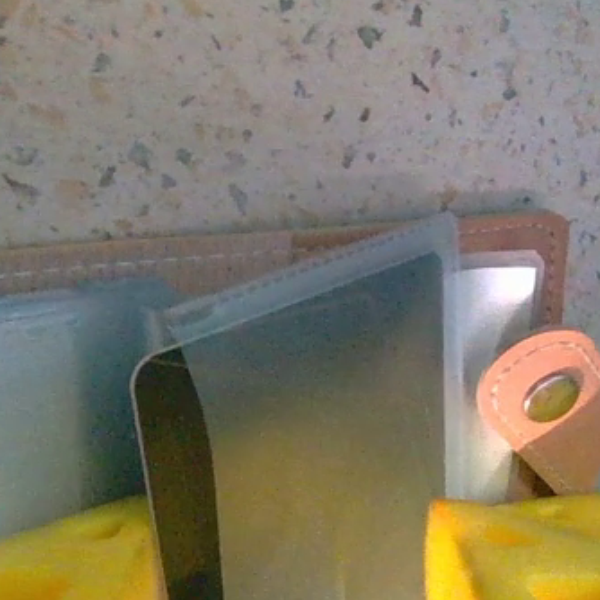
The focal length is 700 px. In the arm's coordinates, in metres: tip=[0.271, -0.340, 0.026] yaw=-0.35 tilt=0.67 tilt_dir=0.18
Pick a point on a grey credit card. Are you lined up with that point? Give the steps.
Grey credit card: at (311, 462)
Spot straight below the gripper: (292, 528)
Offset right in the picture: about 0.003 m
Offset up in the picture: about 0.009 m
Picture right, in the arm's axes = (cos(yaw), sin(yaw)) = (cos(-0.35), sin(-0.35)) = (0.939, -0.343)
Picture up, in the arm's axes = (-sin(yaw), cos(yaw)) = (0.343, 0.939)
Move = offset right * picture right + offset up * picture up = 0.003 * (0.939, -0.343) + 0.009 * (0.343, 0.939) = (0.006, 0.007) m
Goal = tip + move = (0.271, -0.340) + (0.006, 0.007) = (0.277, -0.333) m
Length of the move = sqrt(0.006^2 + 0.007^2) = 0.009 m
Lined up (within 0.02 m)? 0.009 < 0.02, so yes
